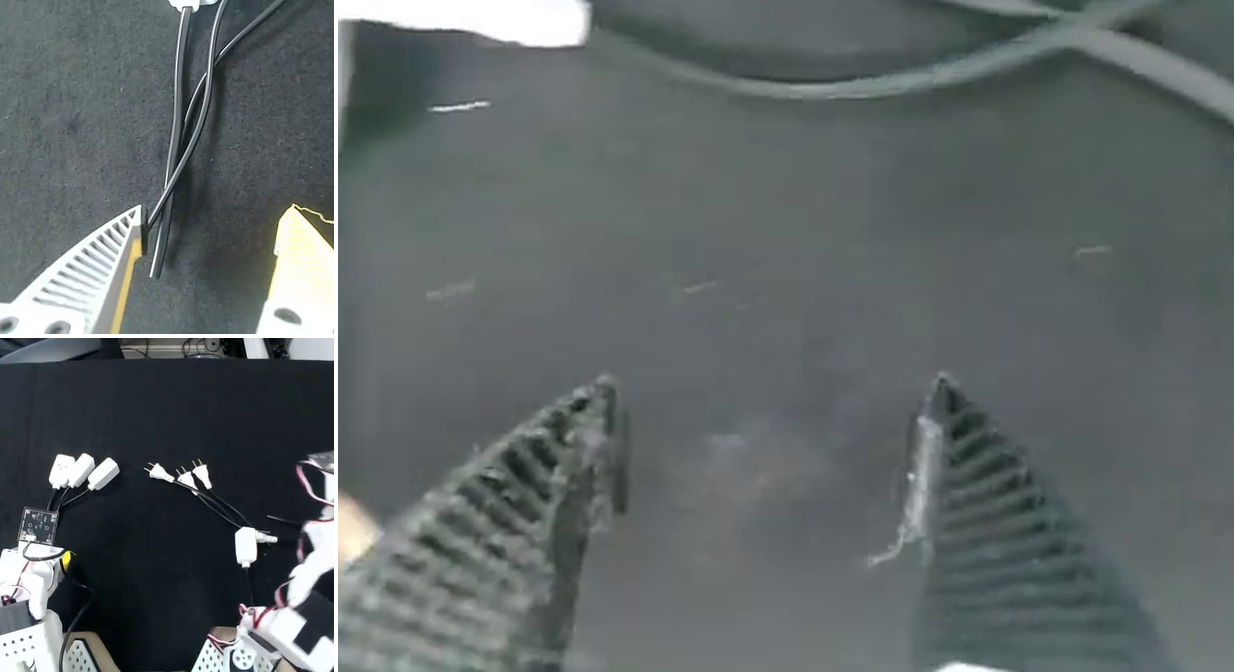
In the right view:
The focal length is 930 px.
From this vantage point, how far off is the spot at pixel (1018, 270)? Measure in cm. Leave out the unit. 18.5
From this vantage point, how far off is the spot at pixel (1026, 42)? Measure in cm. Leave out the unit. 16.0
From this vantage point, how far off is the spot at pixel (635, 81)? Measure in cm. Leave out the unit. 15.8
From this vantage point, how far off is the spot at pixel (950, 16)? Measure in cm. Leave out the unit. 15.7
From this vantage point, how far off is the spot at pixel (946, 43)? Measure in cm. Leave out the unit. 15.9
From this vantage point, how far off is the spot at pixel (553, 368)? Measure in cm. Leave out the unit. 18.6
